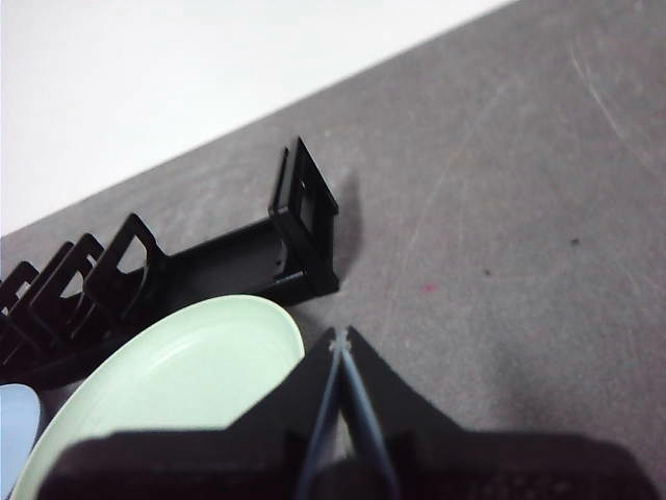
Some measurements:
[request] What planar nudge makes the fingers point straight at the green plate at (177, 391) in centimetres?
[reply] 11.6 to the left, 14.3 down
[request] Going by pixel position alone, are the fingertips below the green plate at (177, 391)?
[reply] no
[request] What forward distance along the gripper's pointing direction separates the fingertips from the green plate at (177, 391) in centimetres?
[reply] 16.1
